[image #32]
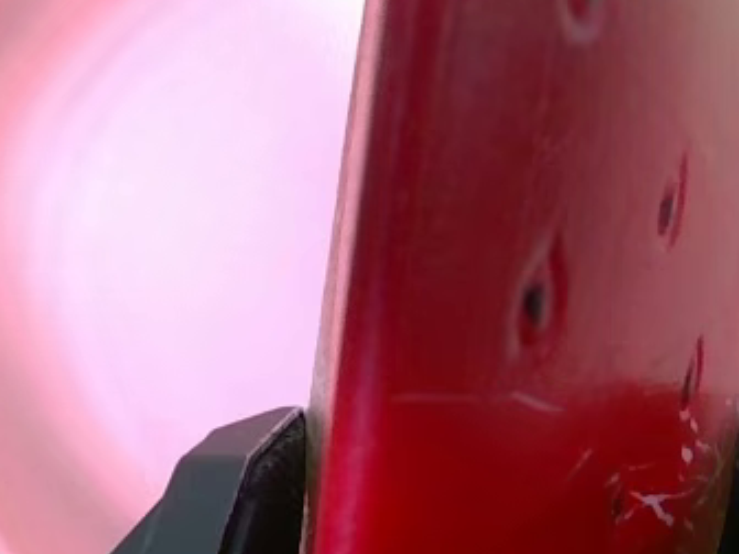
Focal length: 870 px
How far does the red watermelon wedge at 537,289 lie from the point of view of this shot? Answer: 2.5 inches
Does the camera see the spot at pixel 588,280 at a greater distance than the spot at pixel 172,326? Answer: no
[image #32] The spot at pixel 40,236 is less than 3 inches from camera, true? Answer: no
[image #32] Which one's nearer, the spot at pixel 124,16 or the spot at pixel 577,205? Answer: the spot at pixel 577,205
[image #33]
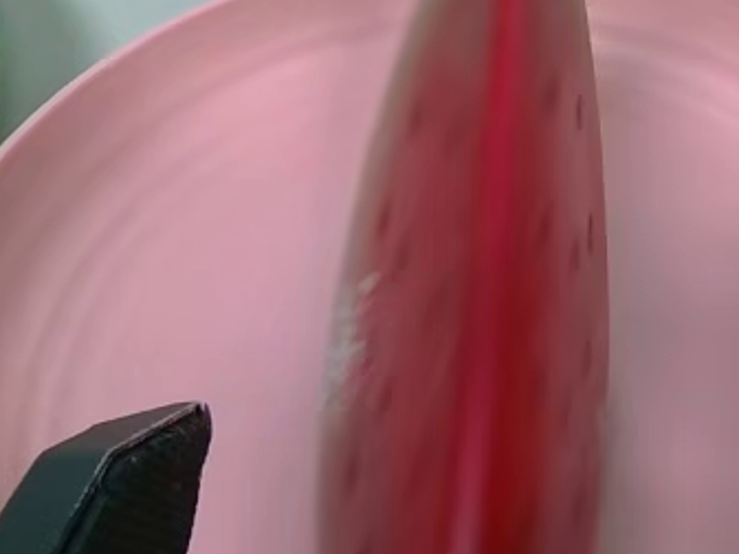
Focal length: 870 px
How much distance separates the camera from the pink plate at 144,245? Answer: 7.4 inches
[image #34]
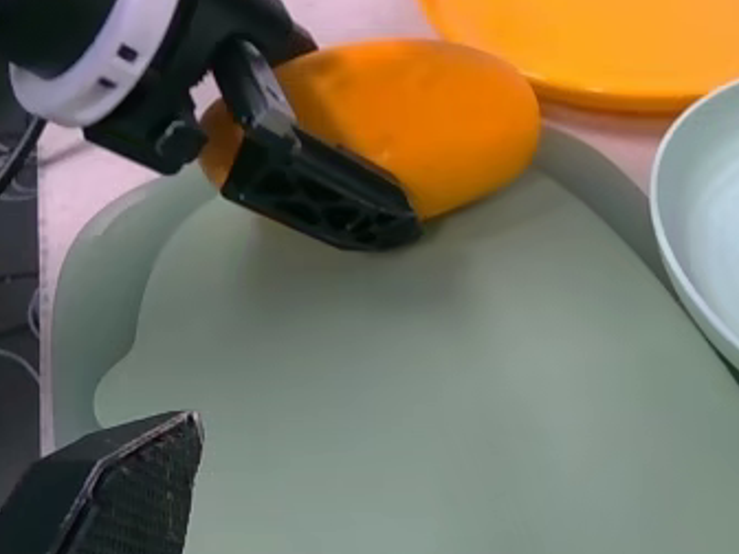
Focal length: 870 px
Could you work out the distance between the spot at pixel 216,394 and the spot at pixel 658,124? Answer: 7.6 inches
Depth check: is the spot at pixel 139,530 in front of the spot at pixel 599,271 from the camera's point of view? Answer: yes
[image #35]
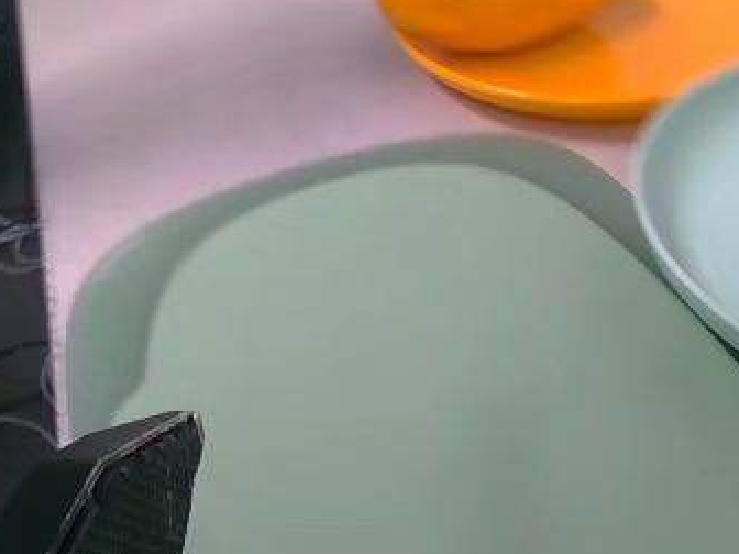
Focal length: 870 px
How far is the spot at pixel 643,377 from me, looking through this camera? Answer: 9.8 inches
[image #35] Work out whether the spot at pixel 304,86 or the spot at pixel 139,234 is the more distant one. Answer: the spot at pixel 304,86
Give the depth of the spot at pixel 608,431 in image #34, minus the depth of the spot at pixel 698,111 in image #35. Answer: -2.9 inches
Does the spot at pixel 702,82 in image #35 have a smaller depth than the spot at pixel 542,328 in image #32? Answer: no
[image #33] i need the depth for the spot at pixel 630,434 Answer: 6.0 inches
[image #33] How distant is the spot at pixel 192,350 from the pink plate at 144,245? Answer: 1.1 inches
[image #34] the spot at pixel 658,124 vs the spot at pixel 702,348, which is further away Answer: the spot at pixel 658,124
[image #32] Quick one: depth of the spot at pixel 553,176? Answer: 2.5 inches
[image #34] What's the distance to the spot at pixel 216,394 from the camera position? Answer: 10.3 inches
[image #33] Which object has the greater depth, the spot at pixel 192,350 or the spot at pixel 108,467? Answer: the spot at pixel 192,350
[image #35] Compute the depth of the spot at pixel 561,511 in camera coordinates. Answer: 8.8 inches
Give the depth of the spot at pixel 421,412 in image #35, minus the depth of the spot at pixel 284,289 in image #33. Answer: 2.9 inches
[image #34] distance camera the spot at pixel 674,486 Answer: 8.7 inches
